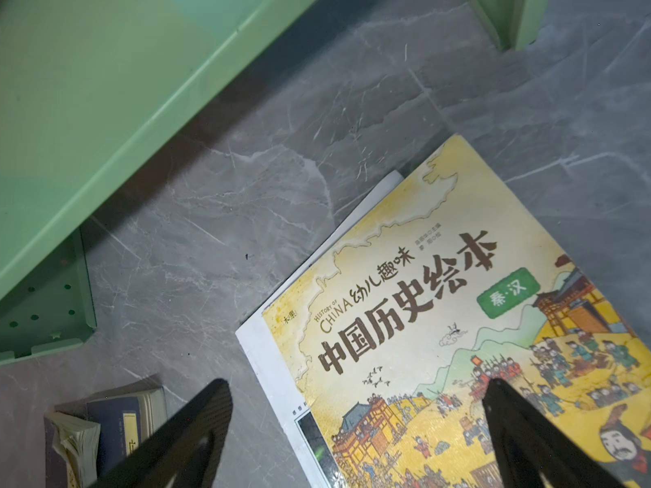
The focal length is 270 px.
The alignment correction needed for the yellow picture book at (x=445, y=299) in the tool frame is 6cm right and 2cm down.
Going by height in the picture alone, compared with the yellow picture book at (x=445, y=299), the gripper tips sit lower.
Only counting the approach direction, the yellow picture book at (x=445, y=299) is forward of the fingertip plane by 8cm.
